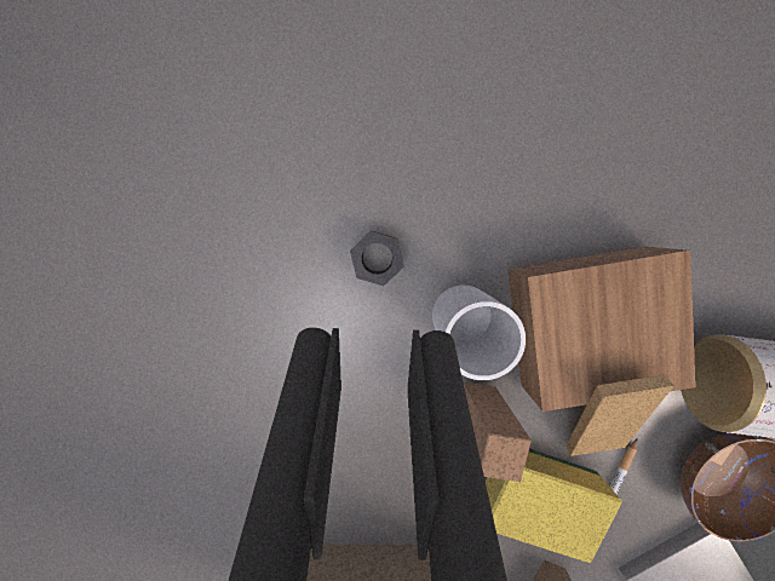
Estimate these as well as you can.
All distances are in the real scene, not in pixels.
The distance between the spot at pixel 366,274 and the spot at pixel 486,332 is 11.2cm.
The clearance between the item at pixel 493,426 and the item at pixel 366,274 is 11.2cm.
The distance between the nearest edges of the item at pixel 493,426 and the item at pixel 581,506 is 2.3cm.
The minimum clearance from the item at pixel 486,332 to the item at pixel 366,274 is 4.0cm.
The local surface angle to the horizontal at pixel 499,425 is 90 degrees.
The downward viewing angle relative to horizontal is 80 degrees.
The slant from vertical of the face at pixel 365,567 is 0 degrees.
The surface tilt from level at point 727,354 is 90 degrees.
